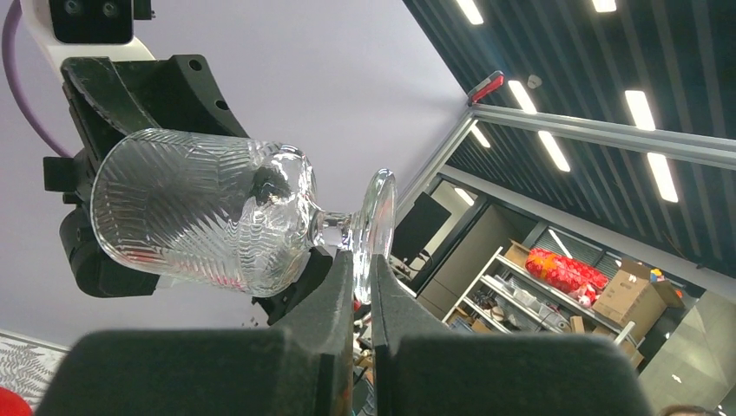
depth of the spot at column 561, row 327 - 365.9 centimetres
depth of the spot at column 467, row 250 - 510.1 centimetres
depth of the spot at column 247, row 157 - 15.2 centimetres
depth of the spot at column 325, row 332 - 7.3 centimetres
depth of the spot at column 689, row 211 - 301.8 centimetres
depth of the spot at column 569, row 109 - 282.4 centimetres
